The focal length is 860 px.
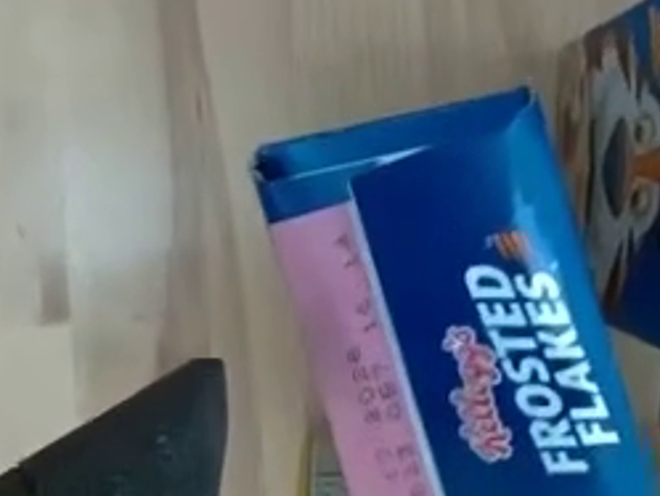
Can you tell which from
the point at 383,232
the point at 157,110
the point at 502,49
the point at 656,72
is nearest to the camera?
the point at 383,232

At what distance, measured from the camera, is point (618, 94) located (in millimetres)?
190

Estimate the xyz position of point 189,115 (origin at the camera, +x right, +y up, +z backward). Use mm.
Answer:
(-44, 42, -277)

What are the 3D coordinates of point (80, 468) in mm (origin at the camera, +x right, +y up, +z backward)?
(-21, -19, -76)

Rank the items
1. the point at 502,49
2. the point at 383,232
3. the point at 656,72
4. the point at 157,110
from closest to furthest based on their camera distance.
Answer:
the point at 383,232, the point at 656,72, the point at 502,49, the point at 157,110

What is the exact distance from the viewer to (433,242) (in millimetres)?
112

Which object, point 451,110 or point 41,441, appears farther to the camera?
point 41,441

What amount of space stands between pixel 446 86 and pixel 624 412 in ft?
0.444

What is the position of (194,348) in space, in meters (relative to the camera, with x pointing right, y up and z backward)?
(-0.043, -0.032, -0.281)

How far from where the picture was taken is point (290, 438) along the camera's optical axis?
11.14 inches

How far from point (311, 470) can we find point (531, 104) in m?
0.125

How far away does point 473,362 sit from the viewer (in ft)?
0.372

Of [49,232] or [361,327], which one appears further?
[49,232]

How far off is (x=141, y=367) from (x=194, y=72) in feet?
0.313

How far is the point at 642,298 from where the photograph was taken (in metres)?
0.173

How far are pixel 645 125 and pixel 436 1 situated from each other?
0.080 m

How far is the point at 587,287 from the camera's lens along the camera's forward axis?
11.6 centimetres

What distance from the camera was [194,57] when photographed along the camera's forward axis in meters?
0.276

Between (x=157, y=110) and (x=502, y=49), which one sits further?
(x=157, y=110)

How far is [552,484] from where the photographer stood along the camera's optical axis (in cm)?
11.5

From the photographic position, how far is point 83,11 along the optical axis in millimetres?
275

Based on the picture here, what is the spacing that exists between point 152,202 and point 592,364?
0.621 ft

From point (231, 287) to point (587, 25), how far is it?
134mm
